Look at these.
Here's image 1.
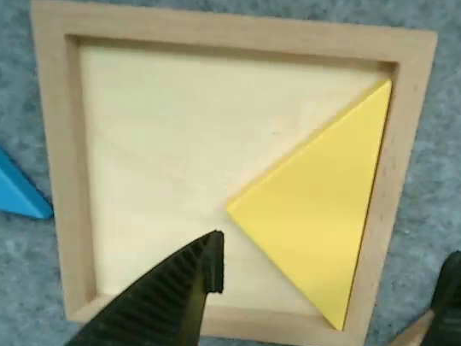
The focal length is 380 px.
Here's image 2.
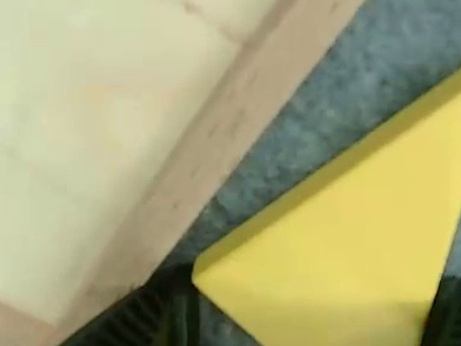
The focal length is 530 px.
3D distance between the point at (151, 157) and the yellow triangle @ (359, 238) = 42 millimetres
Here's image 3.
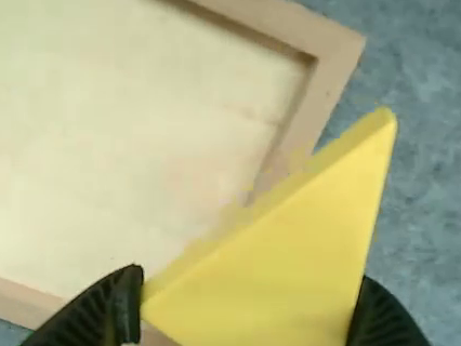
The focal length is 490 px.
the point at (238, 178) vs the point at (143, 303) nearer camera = the point at (143, 303)
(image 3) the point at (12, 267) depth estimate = 153 millimetres
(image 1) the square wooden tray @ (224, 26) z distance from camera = 115 millimetres
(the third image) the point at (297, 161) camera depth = 138 millimetres
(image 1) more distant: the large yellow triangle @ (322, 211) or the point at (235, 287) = the point at (235, 287)
